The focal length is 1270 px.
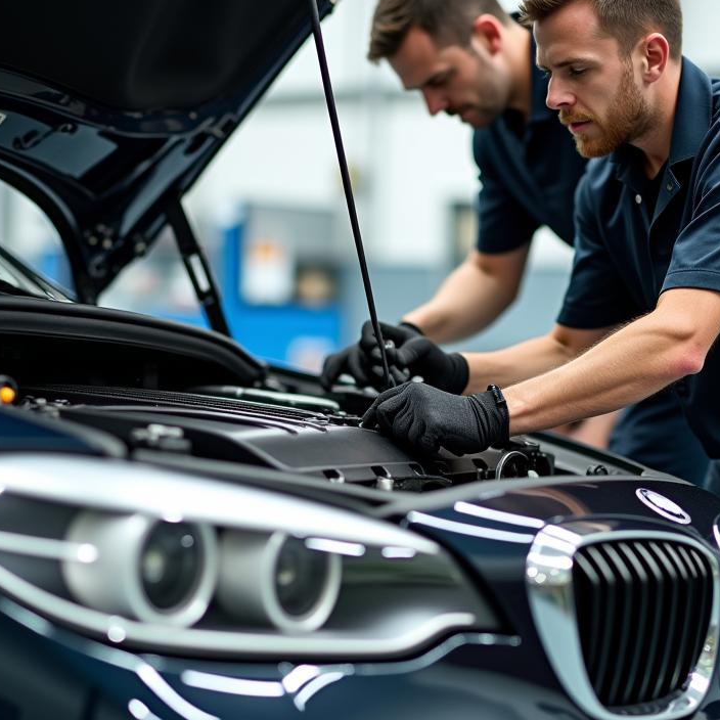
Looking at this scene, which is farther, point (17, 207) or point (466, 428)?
point (17, 207)

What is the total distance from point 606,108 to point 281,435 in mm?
737

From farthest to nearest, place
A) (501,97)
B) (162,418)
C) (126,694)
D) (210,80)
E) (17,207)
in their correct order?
(17,207) > (501,97) > (210,80) > (162,418) > (126,694)

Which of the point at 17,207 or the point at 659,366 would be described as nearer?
the point at 659,366

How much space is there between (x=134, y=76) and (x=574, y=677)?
1440 millimetres

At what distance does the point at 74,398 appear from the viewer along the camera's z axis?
1754 millimetres

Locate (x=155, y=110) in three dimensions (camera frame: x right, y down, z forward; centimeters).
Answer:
(-36, -44, 231)

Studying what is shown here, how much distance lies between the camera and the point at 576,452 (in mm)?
2059

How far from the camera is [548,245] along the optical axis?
1009 centimetres

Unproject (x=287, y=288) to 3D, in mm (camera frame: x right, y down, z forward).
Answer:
(-619, -610, 11044)

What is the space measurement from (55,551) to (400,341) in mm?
1328

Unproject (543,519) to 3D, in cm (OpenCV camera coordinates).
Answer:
(18, 16, 127)

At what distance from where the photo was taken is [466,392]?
233 cm

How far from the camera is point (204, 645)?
105cm

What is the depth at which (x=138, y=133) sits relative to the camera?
2.32 metres

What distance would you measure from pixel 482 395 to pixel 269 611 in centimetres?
70

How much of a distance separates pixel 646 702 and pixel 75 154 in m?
1.47

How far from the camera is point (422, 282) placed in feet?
35.6

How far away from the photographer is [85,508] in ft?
3.49

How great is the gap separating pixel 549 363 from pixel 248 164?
10571 millimetres

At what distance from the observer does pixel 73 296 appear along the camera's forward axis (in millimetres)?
2396

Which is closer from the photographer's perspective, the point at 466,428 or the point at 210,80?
the point at 466,428

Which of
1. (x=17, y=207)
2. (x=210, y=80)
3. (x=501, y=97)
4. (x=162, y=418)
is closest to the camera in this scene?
(x=162, y=418)
